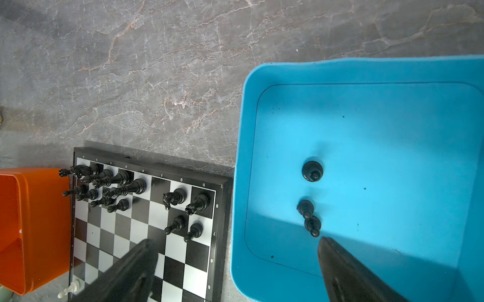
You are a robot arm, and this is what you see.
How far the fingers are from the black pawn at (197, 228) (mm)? 121
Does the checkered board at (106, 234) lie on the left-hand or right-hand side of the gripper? left
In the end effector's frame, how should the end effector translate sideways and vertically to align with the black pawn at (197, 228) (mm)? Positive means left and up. [44, -80]
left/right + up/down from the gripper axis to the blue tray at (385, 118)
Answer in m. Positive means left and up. [-0.137, 0.042]
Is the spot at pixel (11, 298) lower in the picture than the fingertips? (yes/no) yes
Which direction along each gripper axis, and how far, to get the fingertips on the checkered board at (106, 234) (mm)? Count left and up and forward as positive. [198, -138, 119]
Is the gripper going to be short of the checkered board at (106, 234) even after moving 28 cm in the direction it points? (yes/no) no
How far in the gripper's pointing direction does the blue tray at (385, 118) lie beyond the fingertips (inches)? 3.4
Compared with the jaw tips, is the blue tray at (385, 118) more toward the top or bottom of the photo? top
